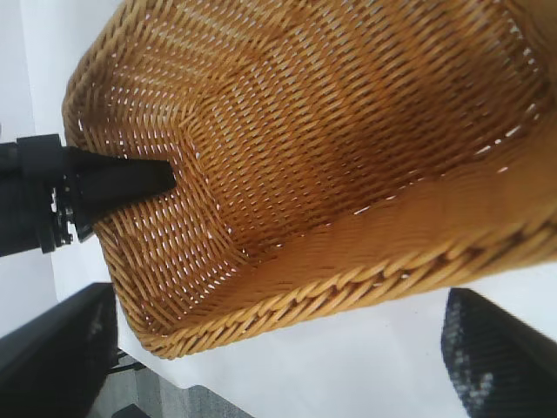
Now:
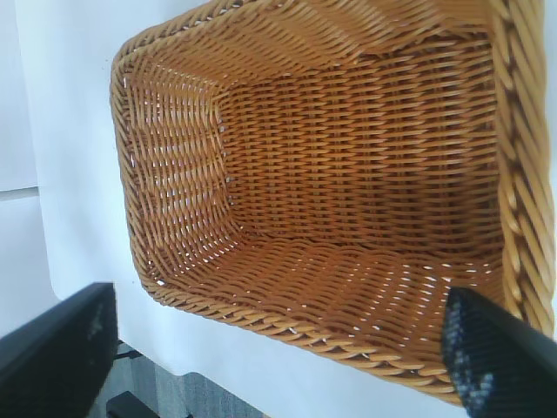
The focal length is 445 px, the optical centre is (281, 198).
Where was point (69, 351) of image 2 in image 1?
on the gripper
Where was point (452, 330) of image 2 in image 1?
on the gripper
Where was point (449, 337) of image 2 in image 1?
on the gripper
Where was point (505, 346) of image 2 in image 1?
on the gripper
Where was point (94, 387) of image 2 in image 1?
on the gripper
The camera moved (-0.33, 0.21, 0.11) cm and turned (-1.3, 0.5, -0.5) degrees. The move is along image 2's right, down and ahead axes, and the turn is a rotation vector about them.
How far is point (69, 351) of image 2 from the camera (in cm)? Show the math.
In image 1: it moves with the camera, so can't triangulate
Depth: about 9.6 cm
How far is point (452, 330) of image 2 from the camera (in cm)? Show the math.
In image 1: it moves with the camera, so can't triangulate
Depth: about 11.6 cm
